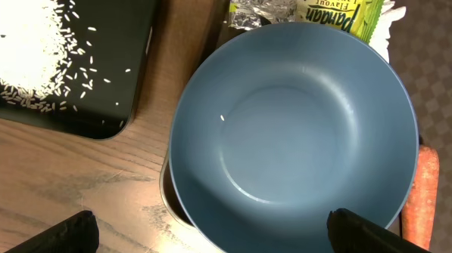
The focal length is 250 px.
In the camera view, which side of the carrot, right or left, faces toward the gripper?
left
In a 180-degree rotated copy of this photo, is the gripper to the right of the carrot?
yes
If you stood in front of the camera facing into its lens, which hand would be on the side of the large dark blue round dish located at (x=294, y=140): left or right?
left
